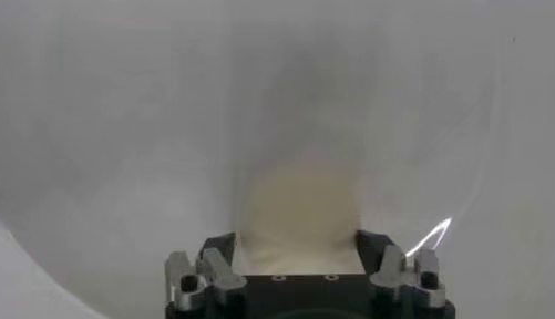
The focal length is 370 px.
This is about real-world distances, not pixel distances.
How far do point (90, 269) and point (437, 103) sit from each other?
0.793ft

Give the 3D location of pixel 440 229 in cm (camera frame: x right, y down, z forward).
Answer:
(12.0, 5.2, 26.7)

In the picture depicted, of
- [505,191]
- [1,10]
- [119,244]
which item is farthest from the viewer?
[505,191]

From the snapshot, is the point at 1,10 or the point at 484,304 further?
the point at 484,304

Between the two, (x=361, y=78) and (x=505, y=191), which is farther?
(x=505, y=191)

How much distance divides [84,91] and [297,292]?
0.508 ft

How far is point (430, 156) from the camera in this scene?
0.829 ft

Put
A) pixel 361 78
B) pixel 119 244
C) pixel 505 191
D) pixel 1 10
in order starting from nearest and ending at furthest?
pixel 1 10, pixel 119 244, pixel 361 78, pixel 505 191

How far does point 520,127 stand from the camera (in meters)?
0.279

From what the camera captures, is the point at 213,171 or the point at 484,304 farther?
the point at 484,304

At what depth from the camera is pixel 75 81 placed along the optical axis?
0.198 metres

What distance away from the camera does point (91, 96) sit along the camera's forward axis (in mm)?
201

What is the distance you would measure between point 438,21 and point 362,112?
2.97 inches

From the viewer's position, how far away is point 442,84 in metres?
0.244

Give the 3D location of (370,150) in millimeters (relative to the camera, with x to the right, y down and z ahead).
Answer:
(63, -6, 246)

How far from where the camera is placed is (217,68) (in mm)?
217

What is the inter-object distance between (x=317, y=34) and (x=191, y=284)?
0.532 ft

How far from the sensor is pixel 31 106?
191mm

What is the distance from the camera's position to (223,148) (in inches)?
8.85

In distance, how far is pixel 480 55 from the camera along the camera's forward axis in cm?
23.8

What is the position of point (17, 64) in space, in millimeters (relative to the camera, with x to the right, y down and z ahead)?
(-133, -48, 185)

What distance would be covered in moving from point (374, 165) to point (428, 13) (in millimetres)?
104
